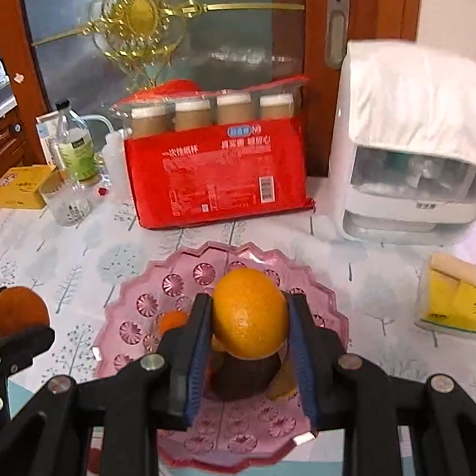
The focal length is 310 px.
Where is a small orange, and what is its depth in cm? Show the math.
Location: (249, 319)
Endpoints: (212, 314), (287, 313)
Size in pixels = sqrt((287 - 212)^2 + (314 - 313)^2) = 75 px
True size ≈ 2.7 cm
Distance from the camera = focal length * true size / size in pixels = 310 * 2.7 / 75 = 11.2 cm
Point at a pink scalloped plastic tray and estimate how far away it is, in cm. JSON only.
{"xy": [232, 437], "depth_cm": 25.9}
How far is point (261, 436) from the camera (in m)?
0.253
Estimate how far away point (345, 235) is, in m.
0.481
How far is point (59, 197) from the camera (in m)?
0.496
